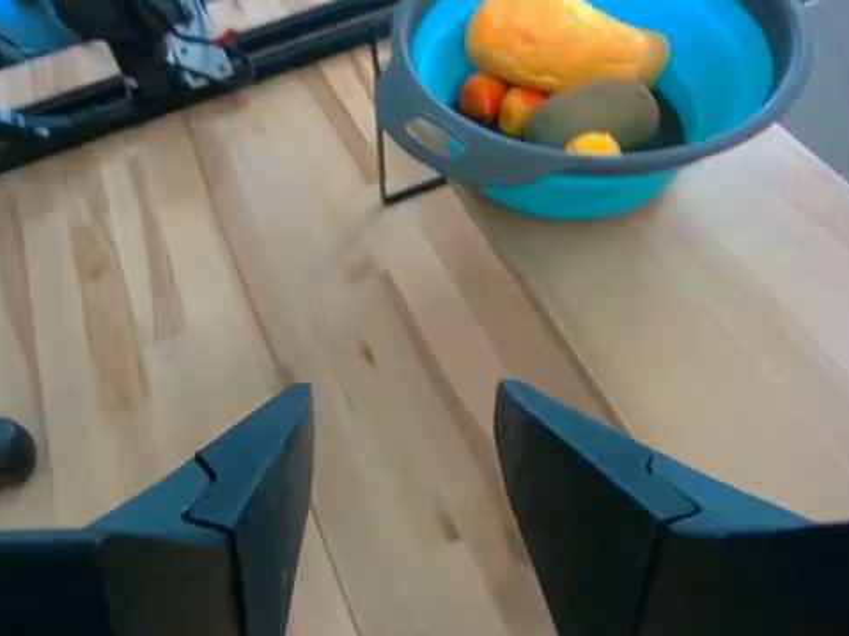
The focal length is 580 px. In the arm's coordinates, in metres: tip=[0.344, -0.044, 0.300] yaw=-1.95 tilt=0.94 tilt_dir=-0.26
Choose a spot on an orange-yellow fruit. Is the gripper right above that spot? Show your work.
Orange-yellow fruit: pixel (560, 41)
Where the gripper would land: (451, 604)
Offset right in the picture ≈ 0.085 m
Offset up in the picture ≈ 0.261 m
Picture right, in the arm's axes = (cos(yaw), sin(yaw)) = (cos(-1.95), sin(-1.95)) = (-0.370, -0.929)
Picture up, in the arm's axes = (-sin(yaw), cos(yaw)) = (0.929, -0.370)
Move = offset right × picture right + offset up × picture up = 0.085 × (-0.370, -0.929) + 0.261 × (0.929, -0.370) = (0.211, -0.176) m
Goal = tip + move = (0.344, -0.044) + (0.211, -0.176) = (0.555, -0.220) m
Distance to move = √(0.211² + (-0.176)²) = 0.275 m
Lined up (within 0.02 m)? 0.275 ≥ 0.02, so no
